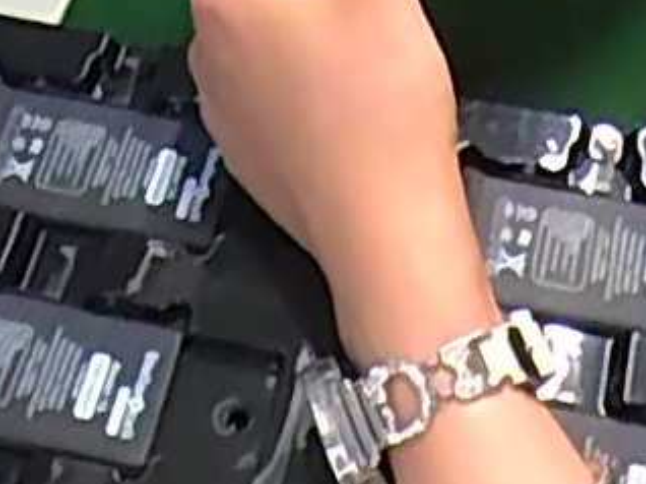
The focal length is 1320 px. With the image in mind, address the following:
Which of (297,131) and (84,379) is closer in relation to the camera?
(297,131)

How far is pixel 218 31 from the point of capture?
0.36 meters

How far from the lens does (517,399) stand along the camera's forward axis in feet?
1.04

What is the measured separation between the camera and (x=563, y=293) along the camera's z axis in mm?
393

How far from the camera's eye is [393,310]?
32.2 cm

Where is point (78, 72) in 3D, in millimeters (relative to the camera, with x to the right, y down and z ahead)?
(-80, -56, 432)

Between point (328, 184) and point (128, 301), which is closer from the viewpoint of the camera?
point (328, 184)

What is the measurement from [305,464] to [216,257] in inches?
2.67

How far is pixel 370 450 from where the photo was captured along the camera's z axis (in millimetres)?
321

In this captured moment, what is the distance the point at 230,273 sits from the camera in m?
0.40

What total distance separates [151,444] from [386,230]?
0.10 m

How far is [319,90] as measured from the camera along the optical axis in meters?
0.34

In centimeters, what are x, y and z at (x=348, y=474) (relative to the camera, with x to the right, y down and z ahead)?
(0.6, 5.7, 33.2)

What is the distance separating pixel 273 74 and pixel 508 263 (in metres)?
0.10

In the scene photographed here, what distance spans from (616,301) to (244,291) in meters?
0.11

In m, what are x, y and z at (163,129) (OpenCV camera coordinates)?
(-0.051, -0.036, 0.421)

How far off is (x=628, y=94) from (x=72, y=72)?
191 mm

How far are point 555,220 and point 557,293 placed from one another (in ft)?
0.08

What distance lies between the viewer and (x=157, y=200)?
41.2 centimetres

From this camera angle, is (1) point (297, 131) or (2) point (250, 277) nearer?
(1) point (297, 131)

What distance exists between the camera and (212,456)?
0.38m
